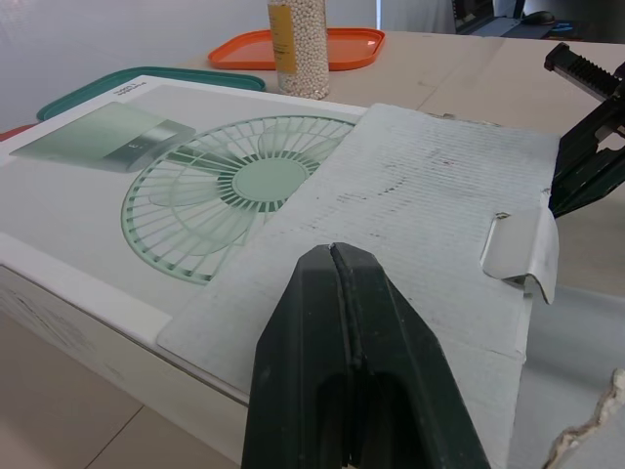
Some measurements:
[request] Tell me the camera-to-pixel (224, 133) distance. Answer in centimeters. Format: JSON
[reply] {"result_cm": 18.2}
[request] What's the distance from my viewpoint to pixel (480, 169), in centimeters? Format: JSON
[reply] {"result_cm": 14.6}
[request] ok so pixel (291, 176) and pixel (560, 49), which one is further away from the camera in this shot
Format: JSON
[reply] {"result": "pixel (560, 49)"}
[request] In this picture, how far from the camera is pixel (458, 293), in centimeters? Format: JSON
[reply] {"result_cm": 10.3}
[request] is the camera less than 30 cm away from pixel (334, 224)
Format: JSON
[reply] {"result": true}
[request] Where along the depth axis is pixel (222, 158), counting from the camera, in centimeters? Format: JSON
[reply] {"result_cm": 16.5}
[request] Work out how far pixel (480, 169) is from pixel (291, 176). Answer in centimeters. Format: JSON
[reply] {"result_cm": 7.3}
